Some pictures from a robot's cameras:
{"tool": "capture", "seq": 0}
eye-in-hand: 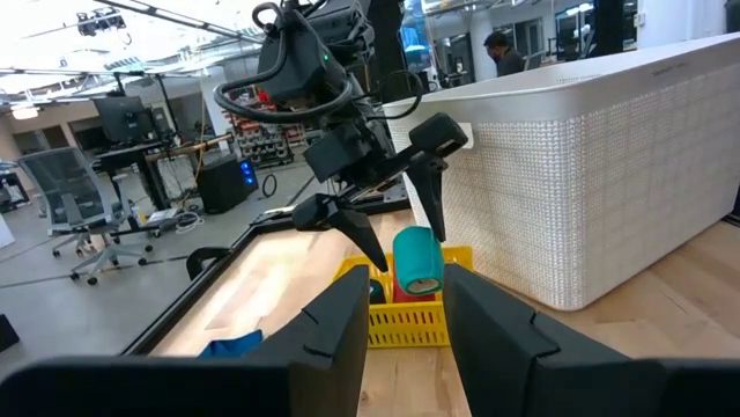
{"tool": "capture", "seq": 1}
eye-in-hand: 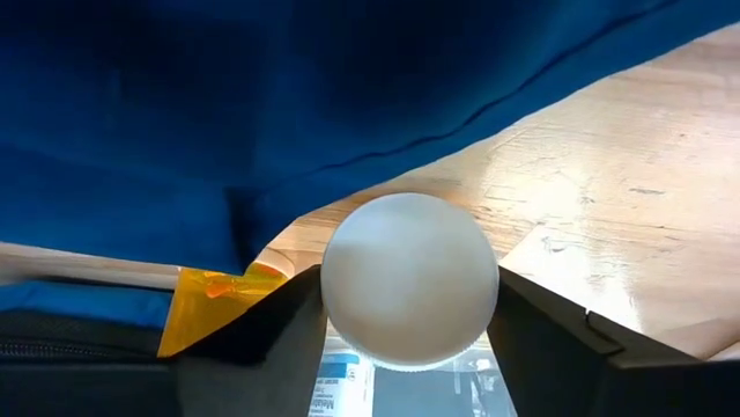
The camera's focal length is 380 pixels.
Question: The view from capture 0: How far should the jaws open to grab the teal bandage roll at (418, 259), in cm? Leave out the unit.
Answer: 4.7

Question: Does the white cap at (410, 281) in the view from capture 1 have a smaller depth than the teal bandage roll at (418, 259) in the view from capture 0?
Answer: Yep.

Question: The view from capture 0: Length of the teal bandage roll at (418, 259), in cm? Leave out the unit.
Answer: 6.8

